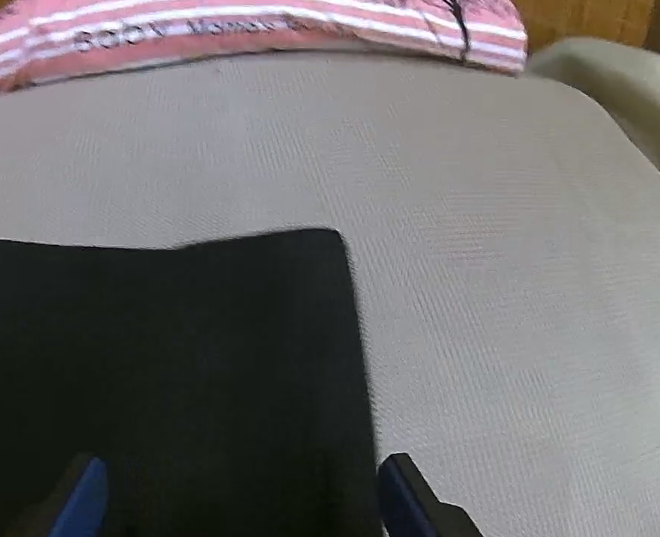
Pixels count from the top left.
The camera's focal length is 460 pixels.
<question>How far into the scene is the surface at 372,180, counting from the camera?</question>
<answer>Roughly 30.2 cm</answer>
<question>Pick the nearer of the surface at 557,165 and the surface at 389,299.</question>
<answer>The surface at 389,299</answer>
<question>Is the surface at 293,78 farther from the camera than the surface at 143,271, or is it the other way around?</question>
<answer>The surface at 293,78</answer>
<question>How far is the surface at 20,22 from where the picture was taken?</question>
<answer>Roughly 35.5 cm</answer>
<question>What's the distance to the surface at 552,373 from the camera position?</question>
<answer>Roughly 21.3 cm</answer>
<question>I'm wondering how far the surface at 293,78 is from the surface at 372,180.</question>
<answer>Roughly 17.0 cm</answer>
